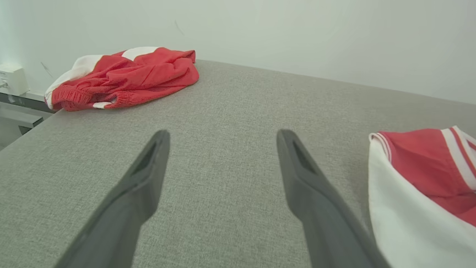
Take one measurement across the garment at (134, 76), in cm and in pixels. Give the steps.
Actual size ≈ 20.2 cm
Edges: (47, 90), (194, 67)
Size in pixels = √((194 - 47)² + (90 - 67)²) = 149 px
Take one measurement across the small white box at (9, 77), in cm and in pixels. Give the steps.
Actual size ≈ 10.0 cm
Edges: (6, 64), (14, 95)
Size in pixels = √((14 - 6)² + (95 - 64)²) = 32 px
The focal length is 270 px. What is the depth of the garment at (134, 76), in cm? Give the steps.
Depth = focal length · actual size / size in pixels = 270 · 20.2 / 149 = 36.6 cm
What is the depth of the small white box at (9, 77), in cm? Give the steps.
Depth = focal length · actual size / size in pixels = 270 · 10.0 / 32 = 84.4 cm
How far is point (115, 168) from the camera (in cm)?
25.8
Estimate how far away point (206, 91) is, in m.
0.393
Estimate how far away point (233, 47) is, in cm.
66.7
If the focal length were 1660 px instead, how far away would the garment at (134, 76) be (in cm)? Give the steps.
Depth = focal length · actual size / size in pixels = 1660 · 20.2 / 149 = 225.0 cm
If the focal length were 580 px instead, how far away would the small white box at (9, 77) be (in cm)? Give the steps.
Depth = focal length · actual size / size in pixels = 580 · 10.0 / 32 = 181.2 cm
